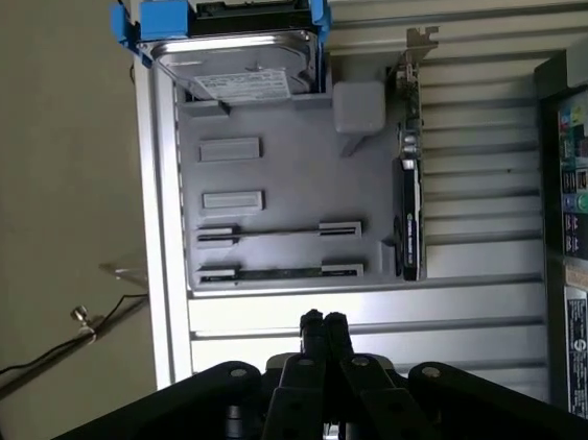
Input: What's the depth to the silver drive at column 234, row 58 (cm)?
Output: ~23.9 cm
Input: What's the depth to the surface at column 358, row 244 (cm)?
Output: ~35.9 cm
Input: How far is the gray holder at column 292, row 170 from where the picture was taken (cm)?
Output: ~36.4 cm
Input: Depth to the ram at column 279, row 272, please. [cm]
Output: ~36.6 cm
Input: Give me the range from the camera to the surface at column 78, row 130. [cm]
Output: ~125.6 cm
Input: How far is the slatted desk at column 375, row 315 from where the picture was taken (cm)?
Output: ~37.9 cm
Input: Report the point-to-point distance between the slatted desk at column 375, row 315 and the silver drive at column 234, row 58. [cm]
Output: ~25.5 cm
